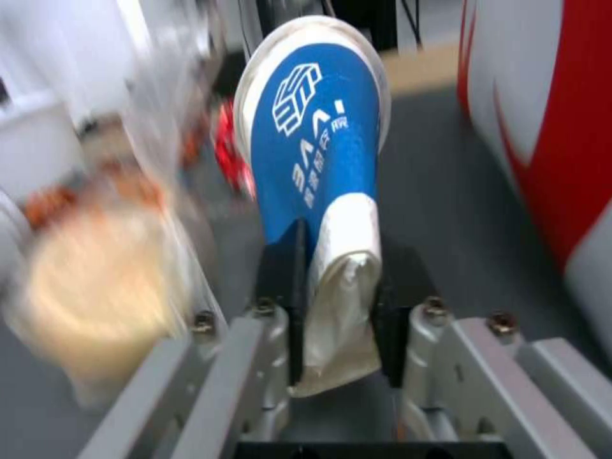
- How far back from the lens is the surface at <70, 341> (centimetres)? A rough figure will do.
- That's 15 centimetres.
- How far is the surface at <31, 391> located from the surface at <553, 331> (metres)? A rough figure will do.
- Roughly 0.28 metres in a straight line.
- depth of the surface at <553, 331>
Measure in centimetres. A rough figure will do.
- I'd estimate 13 centimetres.
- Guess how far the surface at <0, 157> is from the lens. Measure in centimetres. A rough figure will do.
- Close to 42 centimetres.
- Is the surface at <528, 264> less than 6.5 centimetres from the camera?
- No.
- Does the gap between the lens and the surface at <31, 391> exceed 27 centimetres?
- No.
